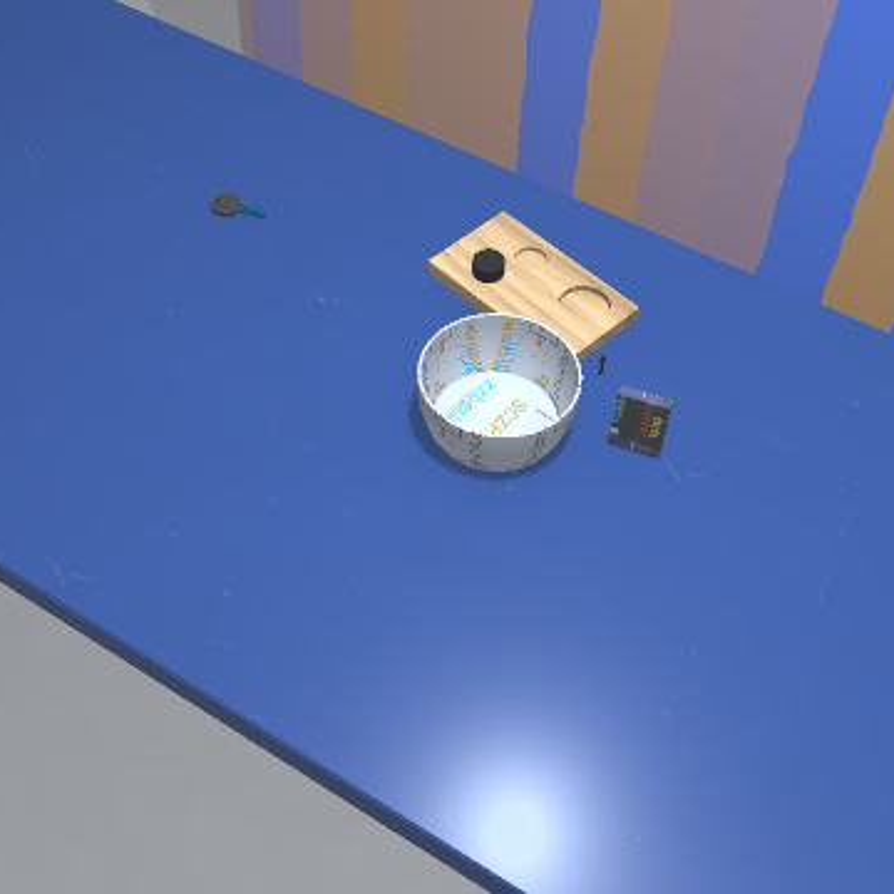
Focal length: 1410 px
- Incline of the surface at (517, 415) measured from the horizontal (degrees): 0
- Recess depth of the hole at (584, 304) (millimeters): 6
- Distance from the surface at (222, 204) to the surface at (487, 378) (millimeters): 288
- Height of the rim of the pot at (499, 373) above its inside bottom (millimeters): 52
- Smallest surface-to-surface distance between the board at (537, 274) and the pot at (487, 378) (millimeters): 16
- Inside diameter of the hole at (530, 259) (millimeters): 27
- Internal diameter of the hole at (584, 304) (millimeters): 41
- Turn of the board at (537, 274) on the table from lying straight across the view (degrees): 46
